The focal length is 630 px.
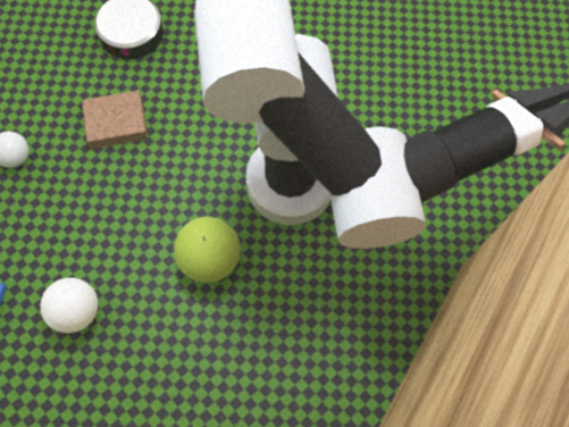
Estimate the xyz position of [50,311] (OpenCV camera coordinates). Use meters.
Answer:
(-0.243, 0.102, 0.652)

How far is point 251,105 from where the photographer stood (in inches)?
19.88

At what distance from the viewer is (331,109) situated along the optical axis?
519 millimetres

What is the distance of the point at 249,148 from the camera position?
0.787m

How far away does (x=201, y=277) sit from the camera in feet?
2.228

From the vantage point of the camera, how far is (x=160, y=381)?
2.229ft

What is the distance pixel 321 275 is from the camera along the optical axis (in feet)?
2.384

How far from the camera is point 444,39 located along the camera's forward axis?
855 mm

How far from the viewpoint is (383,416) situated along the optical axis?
66.9 cm

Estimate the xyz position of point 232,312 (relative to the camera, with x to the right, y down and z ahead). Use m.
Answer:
(-0.059, 0.112, 0.709)

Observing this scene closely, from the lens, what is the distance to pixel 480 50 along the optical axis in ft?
2.784
